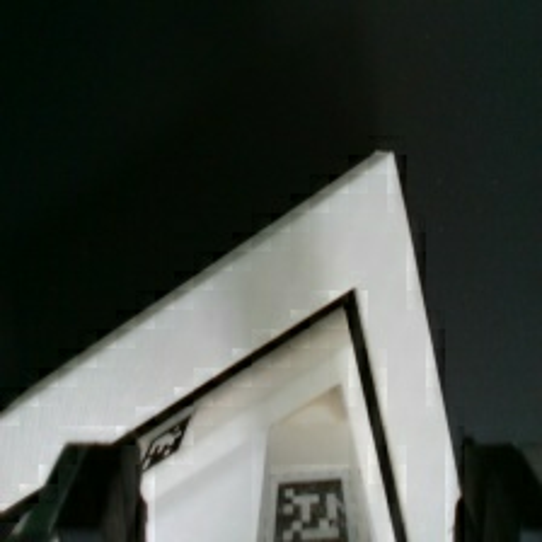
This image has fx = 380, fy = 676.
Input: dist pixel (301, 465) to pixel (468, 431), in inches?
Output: 3.3 inches
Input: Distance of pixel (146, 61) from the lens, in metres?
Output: 0.155 metres
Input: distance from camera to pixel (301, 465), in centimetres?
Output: 12.2 centimetres
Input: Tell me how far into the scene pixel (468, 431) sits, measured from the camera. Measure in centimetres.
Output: 16.2 centimetres
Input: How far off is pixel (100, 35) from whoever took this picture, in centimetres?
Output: 15.5 centimetres
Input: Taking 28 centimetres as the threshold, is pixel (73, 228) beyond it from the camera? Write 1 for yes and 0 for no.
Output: 0
